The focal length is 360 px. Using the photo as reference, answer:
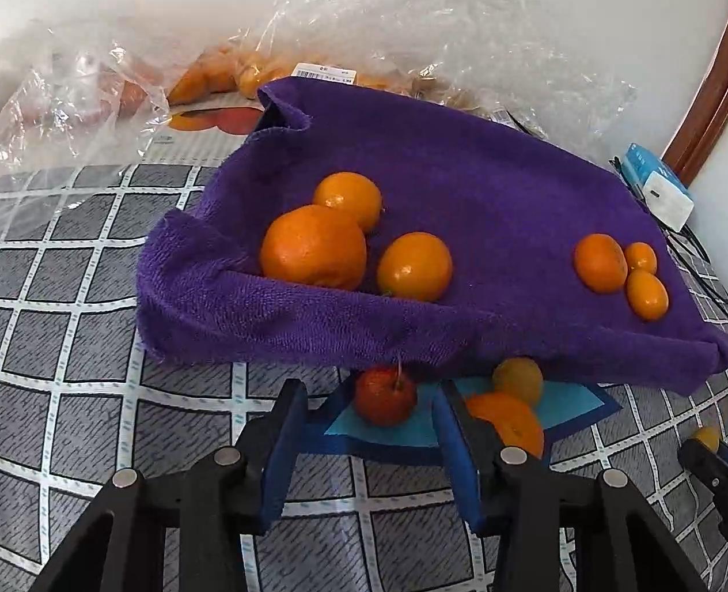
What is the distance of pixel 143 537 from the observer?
0.050 meters

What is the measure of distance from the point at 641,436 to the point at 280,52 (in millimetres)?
405

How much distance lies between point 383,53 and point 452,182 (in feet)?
0.568

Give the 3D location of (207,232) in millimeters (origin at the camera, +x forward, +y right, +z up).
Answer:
(113, -54, 22)

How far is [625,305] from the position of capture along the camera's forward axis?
0.203m

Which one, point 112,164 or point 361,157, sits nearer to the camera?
point 112,164

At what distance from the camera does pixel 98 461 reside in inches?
3.49

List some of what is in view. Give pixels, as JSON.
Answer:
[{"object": "grey checked bedcover", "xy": [29, 359]}]

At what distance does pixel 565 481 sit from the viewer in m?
0.065

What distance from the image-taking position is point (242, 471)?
2.75 inches

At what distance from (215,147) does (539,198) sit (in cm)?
25.6

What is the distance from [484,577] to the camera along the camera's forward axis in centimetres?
9.5

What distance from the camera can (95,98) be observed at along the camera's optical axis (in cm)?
17.0

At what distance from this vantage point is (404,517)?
0.108 meters

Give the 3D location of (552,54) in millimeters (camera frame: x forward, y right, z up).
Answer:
(276, 202, 262)

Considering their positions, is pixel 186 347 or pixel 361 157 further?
pixel 361 157

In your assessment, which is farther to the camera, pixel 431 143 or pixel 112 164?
pixel 431 143

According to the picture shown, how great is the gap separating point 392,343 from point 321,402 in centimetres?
3.5
